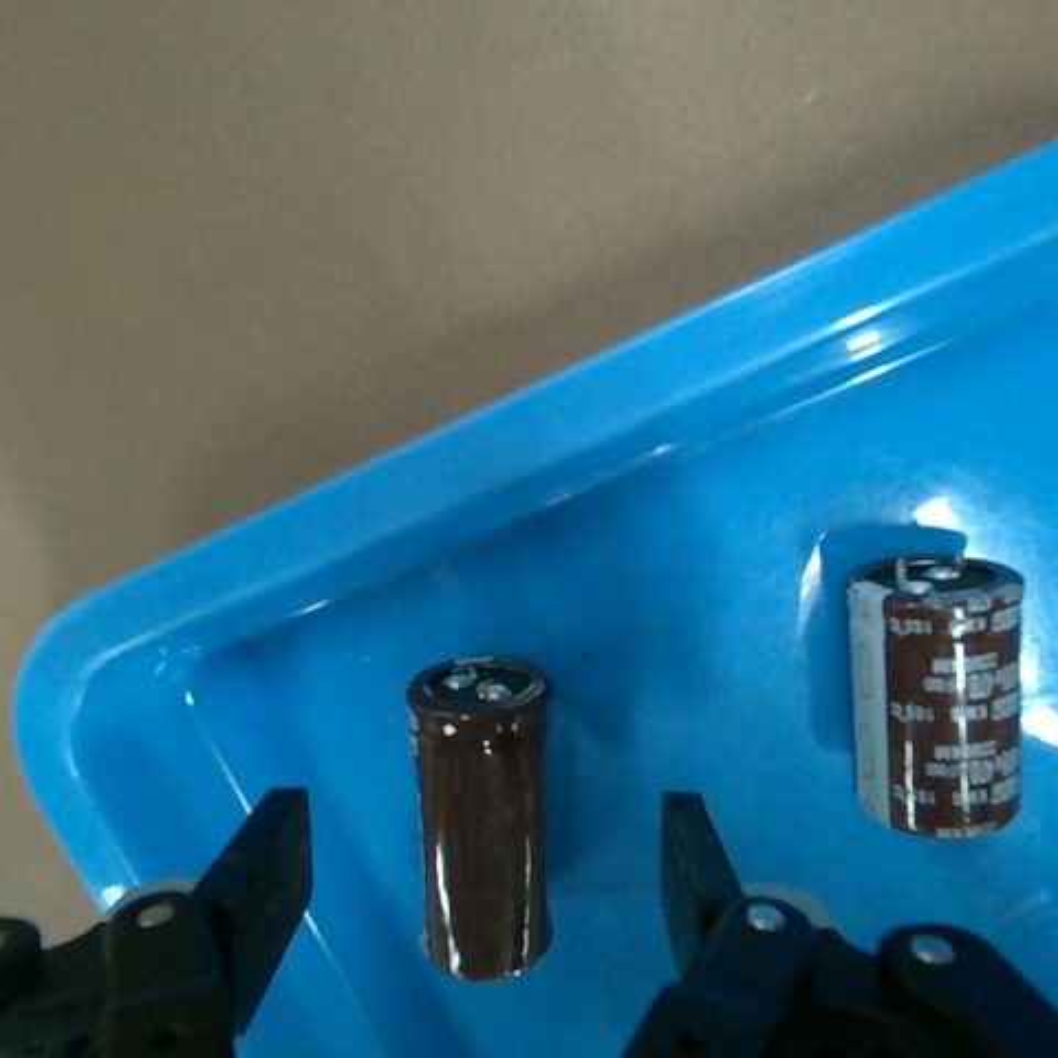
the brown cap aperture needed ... 2.5 cm
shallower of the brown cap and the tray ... the tray
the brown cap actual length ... 6.7 cm
